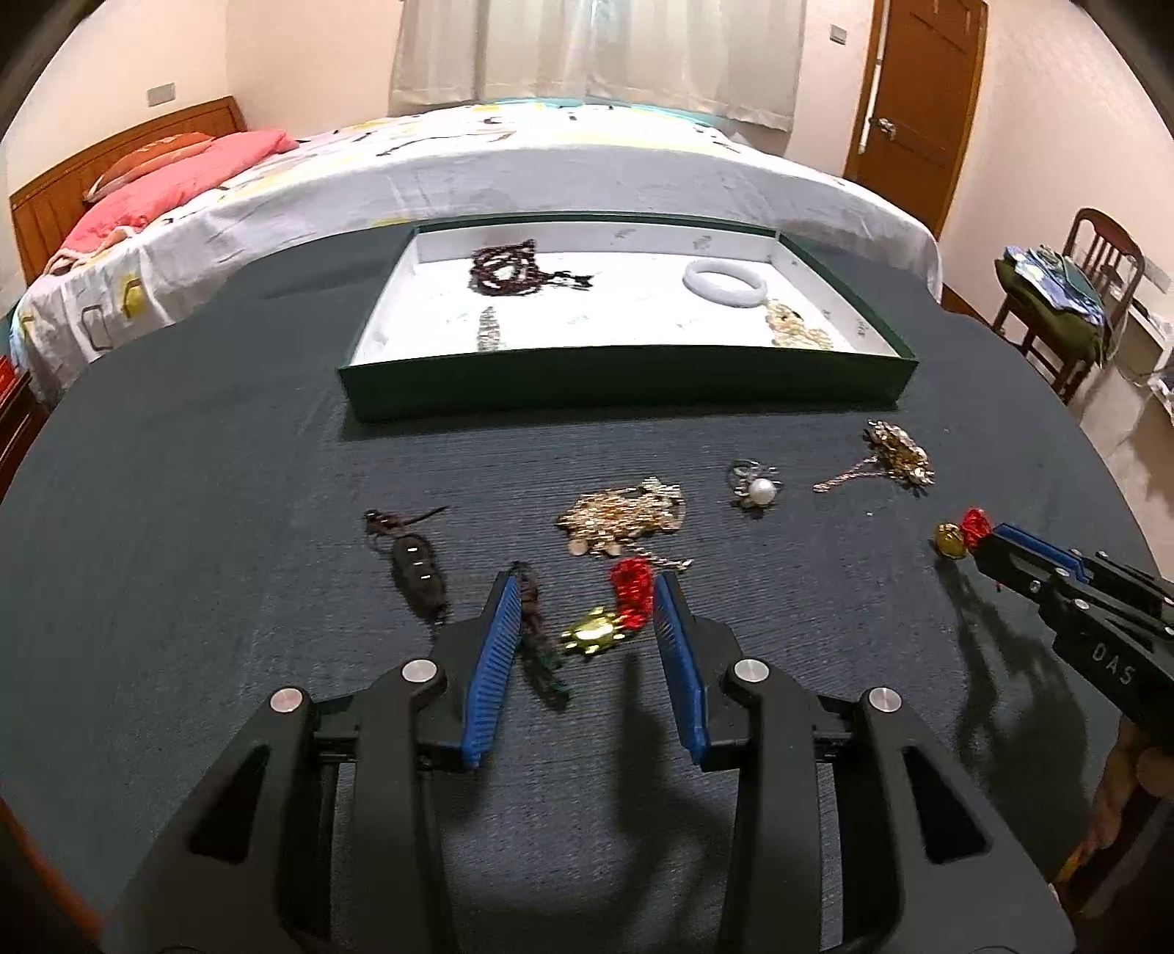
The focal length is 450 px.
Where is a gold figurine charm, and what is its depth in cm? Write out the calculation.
Position in the image: (601, 630)
Opposite edges: (566, 651), (617, 618)
Span in pixels = sqrt((617 - 566)^2 + (651 - 618)^2) = 61 px
True span ≈ 2.0 cm
Depth = focal length * true span / span in pixels = 450 * 2.0 / 61 = 14.8 cm
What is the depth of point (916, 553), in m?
0.170
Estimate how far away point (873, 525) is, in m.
0.180
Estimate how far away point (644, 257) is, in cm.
34.9
